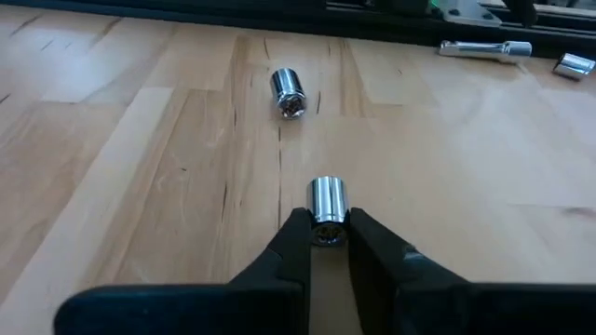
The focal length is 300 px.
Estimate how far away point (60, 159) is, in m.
0.100
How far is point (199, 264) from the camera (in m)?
0.081
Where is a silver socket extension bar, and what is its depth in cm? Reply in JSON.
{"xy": [512, 51], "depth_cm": 19.9}
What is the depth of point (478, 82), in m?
0.180
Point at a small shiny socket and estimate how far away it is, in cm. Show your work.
Location: (574, 66)
Edge pixels: (570, 78), (577, 56)
Apparent span = sqrt((577 - 570)^2 + (78 - 56)^2) = 23 px
Real span ≈ 1.5 cm
Distance = focal length * real span / apparent span = 300 * 1.5 / 23 = 19.6 cm
